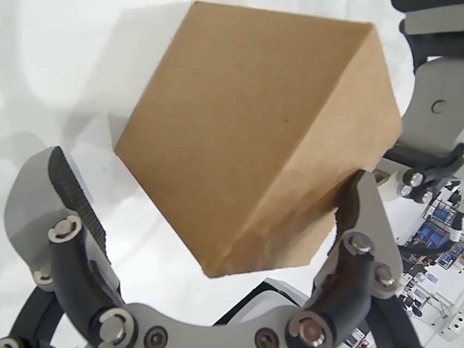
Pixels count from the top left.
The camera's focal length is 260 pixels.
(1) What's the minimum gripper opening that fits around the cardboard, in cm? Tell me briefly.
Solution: 9.5 cm, roughly.
